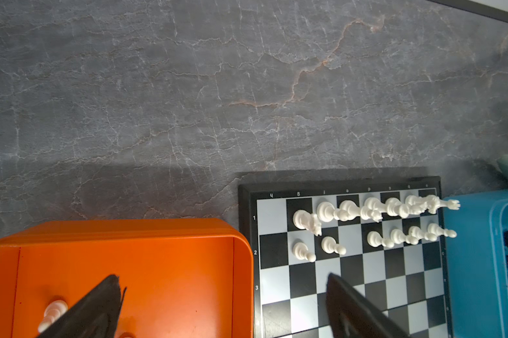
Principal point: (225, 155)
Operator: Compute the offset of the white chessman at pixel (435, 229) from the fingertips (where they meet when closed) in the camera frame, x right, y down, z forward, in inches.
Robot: (10.4, 1.1, 7.0)
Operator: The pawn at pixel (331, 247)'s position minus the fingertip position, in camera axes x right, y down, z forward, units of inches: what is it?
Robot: (4.4, 1.3, 5.2)
